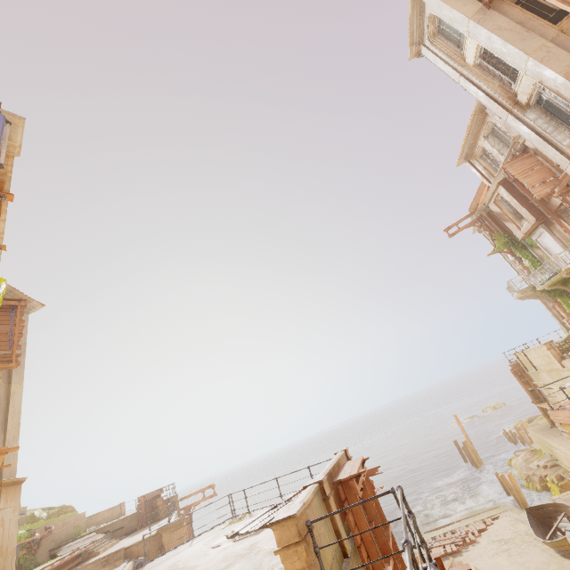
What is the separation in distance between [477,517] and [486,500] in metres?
3.24

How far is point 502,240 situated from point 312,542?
92.3ft

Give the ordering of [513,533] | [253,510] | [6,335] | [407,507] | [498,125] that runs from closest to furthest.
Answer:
1. [407,507]
2. [6,335]
3. [253,510]
4. [513,533]
5. [498,125]

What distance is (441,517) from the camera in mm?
22672

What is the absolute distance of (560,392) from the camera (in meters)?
18.8

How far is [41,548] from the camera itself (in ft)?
56.5

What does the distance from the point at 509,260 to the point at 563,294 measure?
7.58 meters

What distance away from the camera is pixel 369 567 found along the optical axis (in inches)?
265

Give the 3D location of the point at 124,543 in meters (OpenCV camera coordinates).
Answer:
(-9.79, 15.76, 17.36)

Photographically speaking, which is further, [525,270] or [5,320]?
[525,270]

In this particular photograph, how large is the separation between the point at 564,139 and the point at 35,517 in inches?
1648

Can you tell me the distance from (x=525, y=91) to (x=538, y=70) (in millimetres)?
1414

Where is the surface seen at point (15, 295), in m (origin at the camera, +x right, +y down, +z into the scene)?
(-13.50, 0.51, 14.28)

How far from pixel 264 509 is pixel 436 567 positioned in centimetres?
1154

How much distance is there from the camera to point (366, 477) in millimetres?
10922

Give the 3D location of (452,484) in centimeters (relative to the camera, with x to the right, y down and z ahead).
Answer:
(1768, 2106, 3002)

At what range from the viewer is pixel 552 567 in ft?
33.5

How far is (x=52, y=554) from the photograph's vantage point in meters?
17.5

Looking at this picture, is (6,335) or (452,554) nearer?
(6,335)

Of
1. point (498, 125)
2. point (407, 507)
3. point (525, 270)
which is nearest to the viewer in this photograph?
point (407, 507)

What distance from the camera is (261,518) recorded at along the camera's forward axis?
11.1 meters

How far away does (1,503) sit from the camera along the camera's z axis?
10.6 meters

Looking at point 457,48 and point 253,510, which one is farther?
point 457,48
